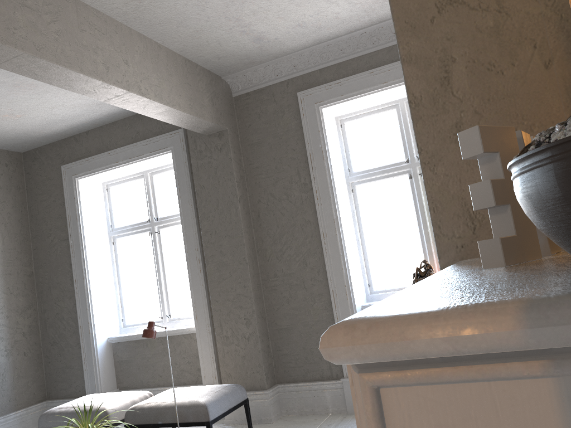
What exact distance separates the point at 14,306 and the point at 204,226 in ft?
8.74

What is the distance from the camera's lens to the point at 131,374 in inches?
221

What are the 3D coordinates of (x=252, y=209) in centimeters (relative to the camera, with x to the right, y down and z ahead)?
(-54, -5, 486)

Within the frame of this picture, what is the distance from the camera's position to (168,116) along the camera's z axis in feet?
13.8

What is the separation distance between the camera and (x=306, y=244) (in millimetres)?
4624

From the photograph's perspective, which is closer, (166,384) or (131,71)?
(131,71)

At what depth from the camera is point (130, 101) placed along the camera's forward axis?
12.2ft

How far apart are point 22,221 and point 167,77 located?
3.25m

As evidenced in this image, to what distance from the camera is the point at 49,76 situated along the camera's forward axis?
123 inches

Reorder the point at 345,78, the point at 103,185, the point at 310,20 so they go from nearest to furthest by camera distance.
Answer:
the point at 310,20 < the point at 345,78 < the point at 103,185

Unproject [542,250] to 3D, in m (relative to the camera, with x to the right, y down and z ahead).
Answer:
(0.26, 0.04, 0.54)

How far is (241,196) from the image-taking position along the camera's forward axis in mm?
4765

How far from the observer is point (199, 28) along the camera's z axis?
3875 millimetres

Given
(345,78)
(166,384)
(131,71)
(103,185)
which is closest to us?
(131,71)

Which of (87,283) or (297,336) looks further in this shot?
(87,283)

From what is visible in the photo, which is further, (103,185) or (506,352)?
(103,185)

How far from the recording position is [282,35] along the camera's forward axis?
4.21 m

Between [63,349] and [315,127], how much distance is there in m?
3.94

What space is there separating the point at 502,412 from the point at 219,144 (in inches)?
186

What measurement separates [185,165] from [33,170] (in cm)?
227

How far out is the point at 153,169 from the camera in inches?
229

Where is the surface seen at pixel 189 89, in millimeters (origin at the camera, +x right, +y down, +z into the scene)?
(-1014, -1080, 4282)

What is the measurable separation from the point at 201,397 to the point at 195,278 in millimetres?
1464
